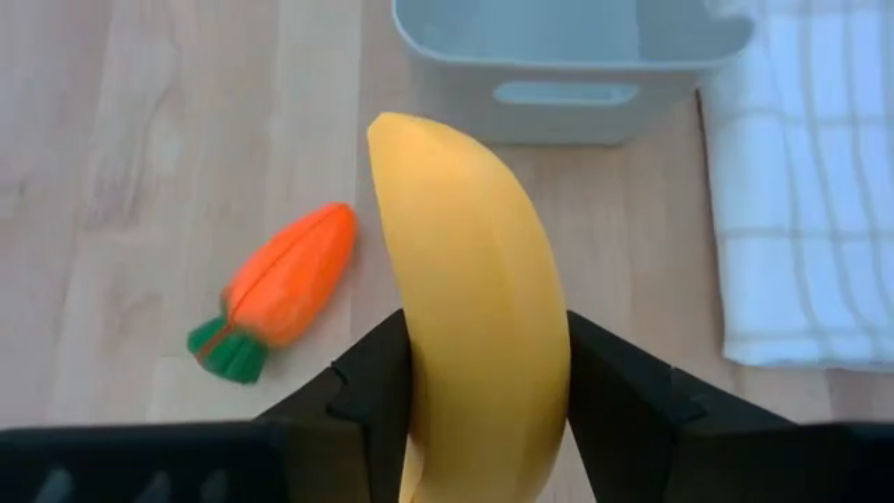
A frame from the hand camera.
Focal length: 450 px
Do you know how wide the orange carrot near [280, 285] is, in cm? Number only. 3.9
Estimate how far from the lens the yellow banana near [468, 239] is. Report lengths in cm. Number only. 8.1
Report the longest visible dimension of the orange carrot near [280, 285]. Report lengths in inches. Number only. 3.7
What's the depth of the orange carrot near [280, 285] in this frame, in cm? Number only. 19.2
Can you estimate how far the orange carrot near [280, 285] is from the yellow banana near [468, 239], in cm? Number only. 13.5
